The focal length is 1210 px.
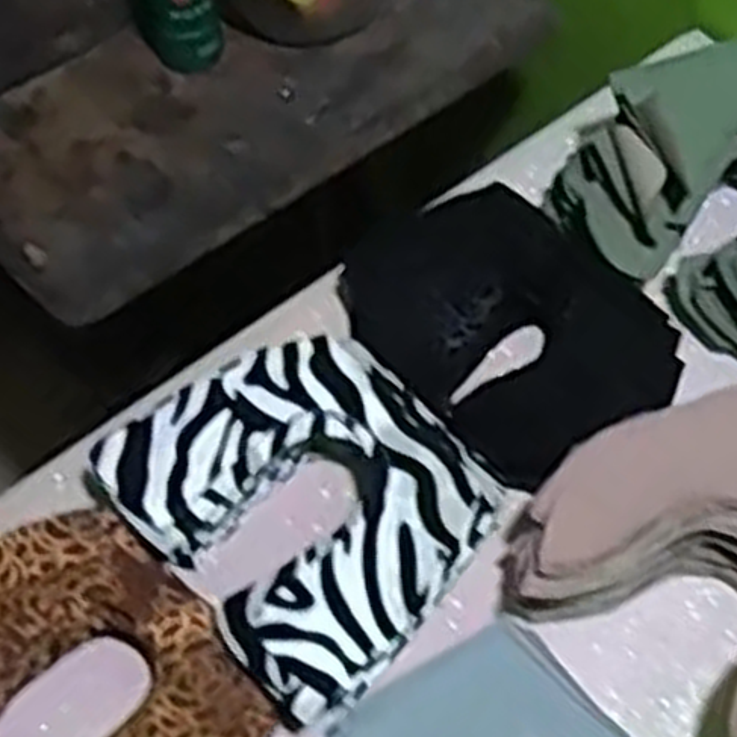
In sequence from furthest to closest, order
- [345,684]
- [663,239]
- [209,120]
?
[209,120] → [663,239] → [345,684]

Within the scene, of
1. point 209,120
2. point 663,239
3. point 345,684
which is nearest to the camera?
point 345,684

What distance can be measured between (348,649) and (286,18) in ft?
1.37

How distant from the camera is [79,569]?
1.821 feet

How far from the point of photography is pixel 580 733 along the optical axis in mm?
493

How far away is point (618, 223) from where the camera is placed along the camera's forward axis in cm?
63.7

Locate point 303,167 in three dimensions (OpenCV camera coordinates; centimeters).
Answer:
(-3.8, -12.1, 74.2)

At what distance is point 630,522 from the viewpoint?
20.63 inches

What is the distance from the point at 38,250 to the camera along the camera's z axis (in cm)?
71.5

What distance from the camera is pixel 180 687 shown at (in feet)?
1.73

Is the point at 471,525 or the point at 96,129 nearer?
the point at 471,525

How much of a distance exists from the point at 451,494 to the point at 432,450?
26 mm

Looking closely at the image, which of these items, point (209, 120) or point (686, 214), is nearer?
point (686, 214)

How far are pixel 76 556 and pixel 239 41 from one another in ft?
1.19

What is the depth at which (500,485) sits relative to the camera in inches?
22.65

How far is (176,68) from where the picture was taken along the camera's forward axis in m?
0.77

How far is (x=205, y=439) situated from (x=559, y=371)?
19.2cm

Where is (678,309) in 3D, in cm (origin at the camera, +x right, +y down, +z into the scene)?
(16.7, -3.2, 63.7)

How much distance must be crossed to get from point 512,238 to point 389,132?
150 millimetres

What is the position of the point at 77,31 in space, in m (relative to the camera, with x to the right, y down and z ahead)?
(-0.175, -0.205, 0.773)

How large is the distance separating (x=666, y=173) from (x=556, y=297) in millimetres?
88

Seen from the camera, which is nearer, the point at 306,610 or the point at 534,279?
the point at 306,610

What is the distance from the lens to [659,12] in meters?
0.77
